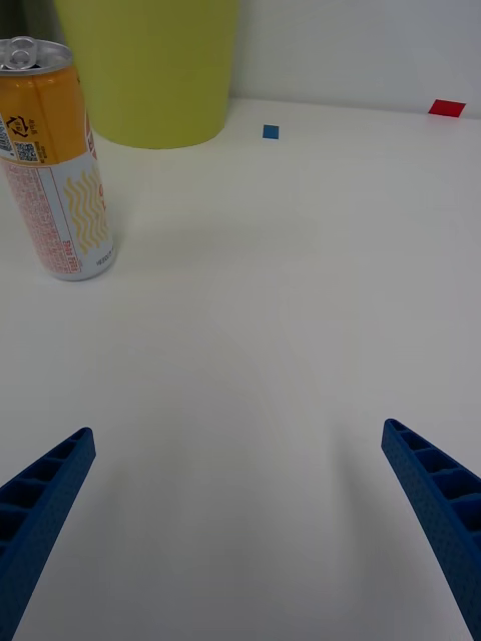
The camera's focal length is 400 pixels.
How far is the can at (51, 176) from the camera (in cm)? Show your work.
Physical size ≈ 13.8 cm
Endpoints: (24, 37), (72, 281)
Apparent size = sqrt((72 - 24)^2 + (281 - 37)^2) = 249 px
Depth = focal length * physical size / apparent size = 400 * 13.8 / 249 = 22.2 cm
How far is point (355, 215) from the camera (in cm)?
35.8
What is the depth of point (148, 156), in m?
0.408
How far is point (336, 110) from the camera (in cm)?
53.0
